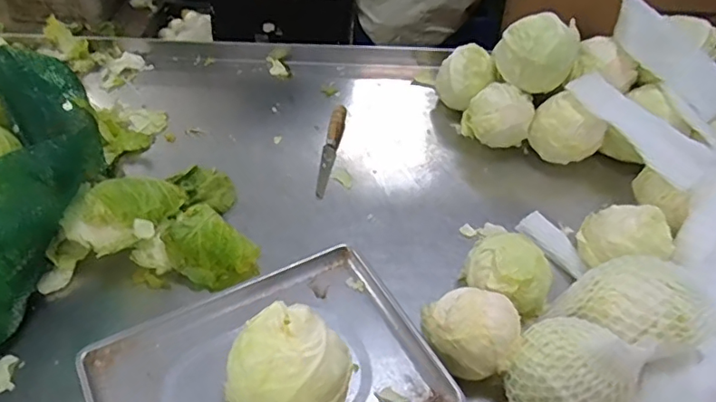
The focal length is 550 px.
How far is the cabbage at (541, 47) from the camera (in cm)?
88.1
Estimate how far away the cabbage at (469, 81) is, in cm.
95.4
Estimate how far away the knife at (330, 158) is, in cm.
90.8
